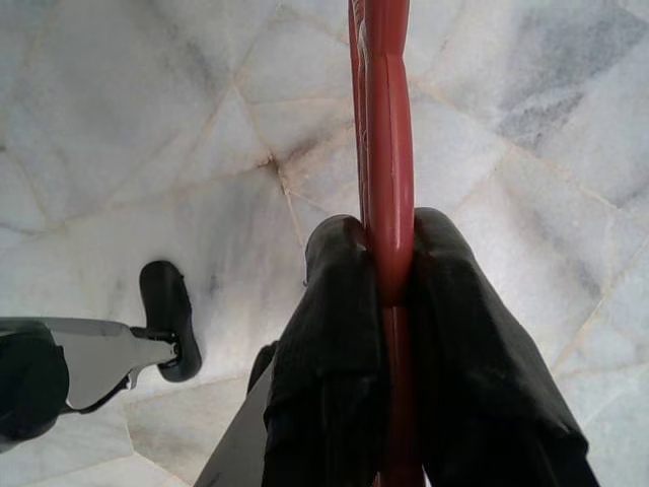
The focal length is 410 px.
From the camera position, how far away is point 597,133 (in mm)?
630

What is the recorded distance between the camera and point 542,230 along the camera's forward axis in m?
0.641

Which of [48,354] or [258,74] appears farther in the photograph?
[258,74]

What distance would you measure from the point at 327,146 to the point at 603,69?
0.437m

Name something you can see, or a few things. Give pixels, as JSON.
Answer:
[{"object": "red hanger", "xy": [390, 152]}]

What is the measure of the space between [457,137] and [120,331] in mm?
534

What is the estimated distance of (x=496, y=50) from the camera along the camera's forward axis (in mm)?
622

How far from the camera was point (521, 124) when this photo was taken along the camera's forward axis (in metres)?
0.629

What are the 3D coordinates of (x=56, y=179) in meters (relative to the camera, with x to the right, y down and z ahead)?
(-0.426, -0.092, 0.651)

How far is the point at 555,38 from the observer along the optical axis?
621mm

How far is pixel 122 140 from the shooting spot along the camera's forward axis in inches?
25.25

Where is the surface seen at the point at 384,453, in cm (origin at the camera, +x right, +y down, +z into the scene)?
(0.9, 3.4, 6.4)

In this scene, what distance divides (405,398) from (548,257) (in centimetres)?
67.0

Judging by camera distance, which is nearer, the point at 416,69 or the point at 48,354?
the point at 48,354

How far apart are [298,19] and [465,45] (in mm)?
256

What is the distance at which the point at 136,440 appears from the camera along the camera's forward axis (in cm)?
67.8

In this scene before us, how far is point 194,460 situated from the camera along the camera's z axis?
2.217 ft
